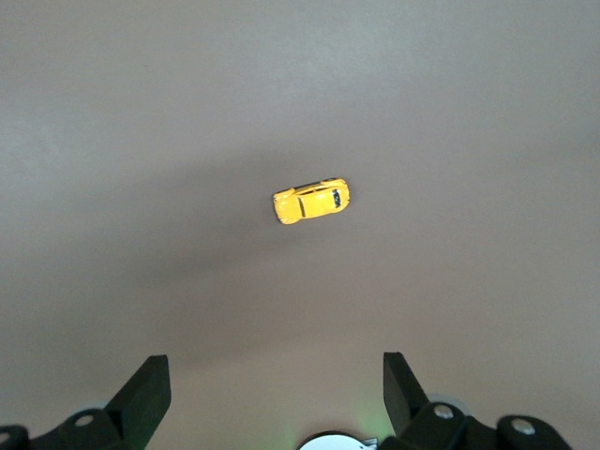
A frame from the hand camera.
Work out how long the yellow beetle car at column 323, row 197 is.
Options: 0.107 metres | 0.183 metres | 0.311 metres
0.107 metres
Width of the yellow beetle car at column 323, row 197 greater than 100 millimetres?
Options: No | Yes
No
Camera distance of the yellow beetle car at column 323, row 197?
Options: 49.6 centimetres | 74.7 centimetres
49.6 centimetres
